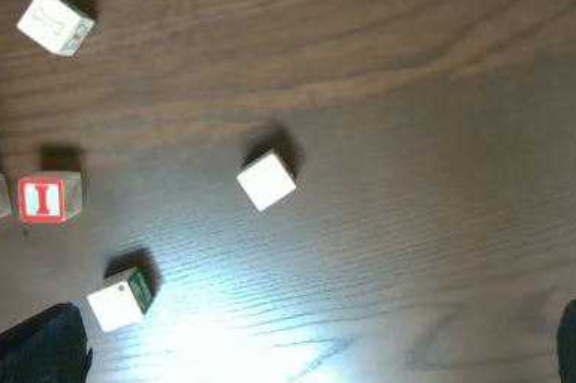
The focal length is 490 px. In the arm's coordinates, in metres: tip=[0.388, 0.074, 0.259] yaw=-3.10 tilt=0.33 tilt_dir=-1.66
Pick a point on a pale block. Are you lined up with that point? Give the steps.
Pale block: at (267, 180)
Spot straight below the gripper: (299, 172)
Gap right in the picture ≈ -0.023 m
Gap up in the picture ≈ -0.002 m
Picture right, in the arm's axes = (cos(yaw), sin(yaw)) = (cos(-3.10), sin(-3.10)) = (-0.999, -0.042)
Picture up, in the arm's axes = (-sin(yaw), cos(yaw)) = (0.042, -0.999)
Move = gap right * picture right + gap up * picture up = -0.023 * (-0.999, -0.042) + (-0.002) * (0.042, -0.999) = (0.023, 0.003) m
Goal = tip + move = (0.388, 0.074) + (0.023, 0.003) = (0.411, 0.077) m
Length of the move = sqrt(0.023^2 + 0.003^2) = 0.023 m
Lined up (within 0.02 m)? 0.023 >= 0.02, so no
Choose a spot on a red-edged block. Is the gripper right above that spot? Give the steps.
Red-edged block: at (51, 190)
Spot straight below the gripper: (299, 172)
Gap right in the picture ≈ -0.167 m
Gap up in the picture ≈ -0.008 m
Picture right, in the arm's axes = (cos(yaw), sin(yaw)) = (cos(-3.10), sin(-3.10)) = (-0.999, -0.042)
Picture up, in the arm's axes = (-sin(yaw), cos(yaw)) = (0.042, -0.999)
Move = gap right * picture right + gap up * picture up = -0.167 * (-0.999, -0.042) + (-0.008) * (0.042, -0.999) = (0.166, 0.015) m
Goal = tip + move = (0.388, 0.074) + (0.166, 0.015) = (0.554, 0.089) m
Length of the move = sqrt(0.166^2 + 0.015^2) = 0.167 m
Lined up (within 0.02 m)? 0.167 >= 0.02, so no
